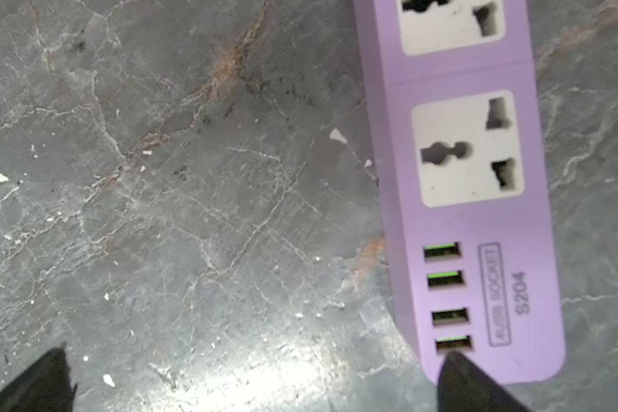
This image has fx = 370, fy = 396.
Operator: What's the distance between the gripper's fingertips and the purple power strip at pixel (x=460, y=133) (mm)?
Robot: Close to 97 mm.
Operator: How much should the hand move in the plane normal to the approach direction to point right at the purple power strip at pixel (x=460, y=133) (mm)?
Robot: Move 71 mm right and 36 mm up.
